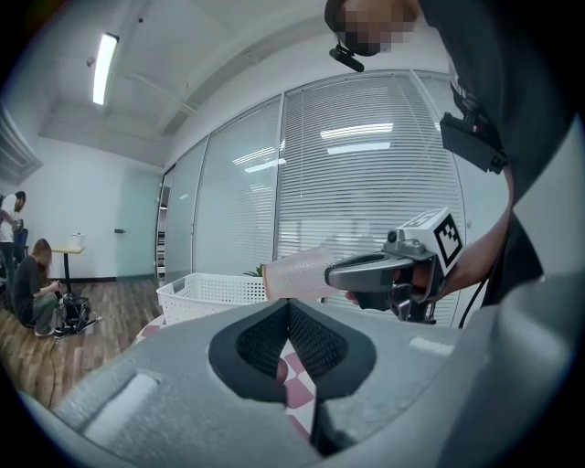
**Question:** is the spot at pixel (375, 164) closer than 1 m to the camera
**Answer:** yes

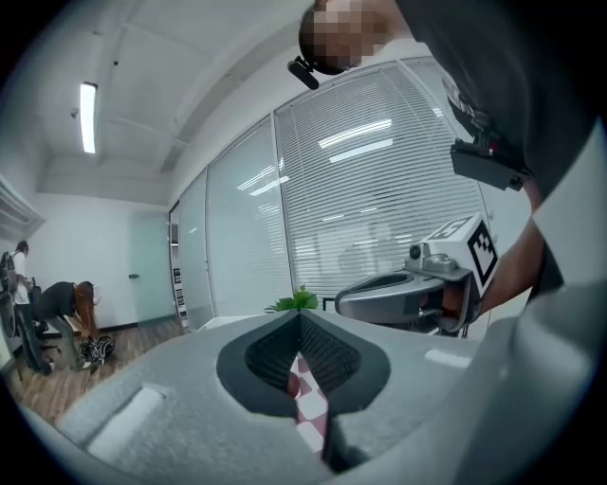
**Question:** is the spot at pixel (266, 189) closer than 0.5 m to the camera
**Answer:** no

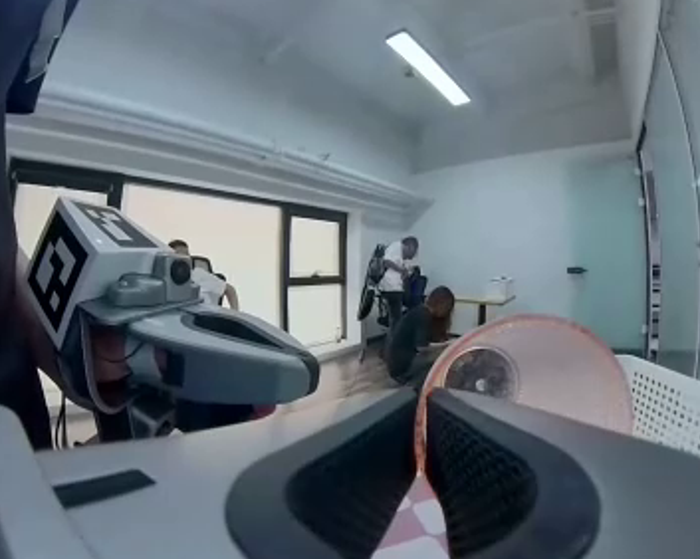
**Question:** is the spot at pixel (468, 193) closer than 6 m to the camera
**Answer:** yes

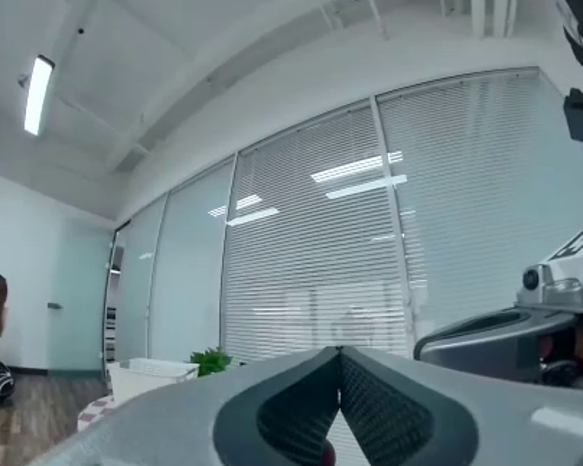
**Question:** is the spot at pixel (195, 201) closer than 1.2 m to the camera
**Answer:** no

